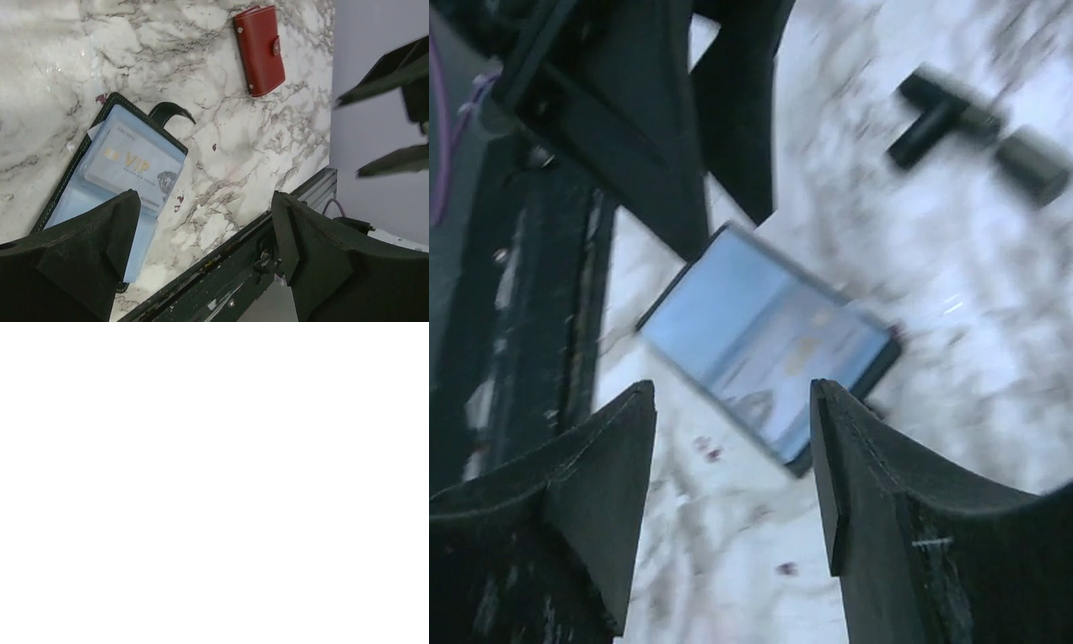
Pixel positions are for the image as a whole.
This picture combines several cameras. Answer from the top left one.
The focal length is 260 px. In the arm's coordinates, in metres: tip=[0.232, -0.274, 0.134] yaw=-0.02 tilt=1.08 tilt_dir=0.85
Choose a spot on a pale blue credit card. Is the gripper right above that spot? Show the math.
Pale blue credit card: at (134, 164)
Where the gripper would land: (108, 176)
Error right in the image: about 0.025 m
Error up in the image: about 0.007 m
Image right, in the arm's axes = (cos(yaw), sin(yaw)) = (cos(-0.02), sin(-0.02)) = (1.000, -0.020)
Image up, in the arm's axes = (-sin(yaw), cos(yaw)) = (0.020, 1.000)
Move = error right * image right + error up * image up = 0.025 * (1.000, -0.020) + 0.007 * (0.020, 1.000) = (0.025, 0.007) m
Target = tip + move = (0.232, -0.274) + (0.025, 0.007) = (0.257, -0.267) m
Distance to move = sqrt(0.025^2 + 0.007^2) = 0.026 m
Lined up (within 0.02 m)? 0.026 >= 0.02, so no
